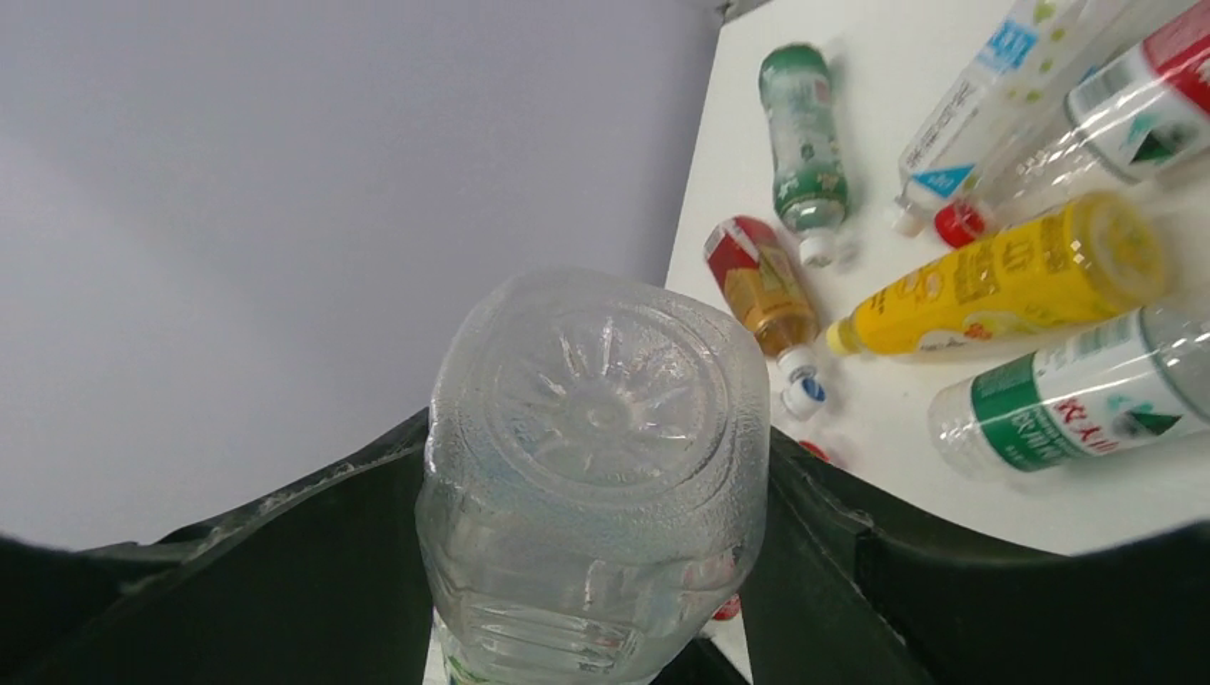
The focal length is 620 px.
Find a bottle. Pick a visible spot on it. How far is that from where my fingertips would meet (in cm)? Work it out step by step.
Where the fingertips would meet: at (590, 415), depth ≈ 14.9 cm
Bottle: at (1069, 270), depth ≈ 31.3 cm
Forward = object depth - fingertip depth = 31.3 - 14.9 = 16.4 cm
Right of the fingertips ≈ 24.4 cm
Down from the fingertips ≈ -5.4 cm
Total distance = sqrt(forward^2 + right^2 + down^2) = sqrt(16.4^2 + 24.4^2 + (-5.4)^2) = 29.9 cm
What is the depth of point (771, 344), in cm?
54.6
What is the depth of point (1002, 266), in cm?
34.5
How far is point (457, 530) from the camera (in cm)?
10.6
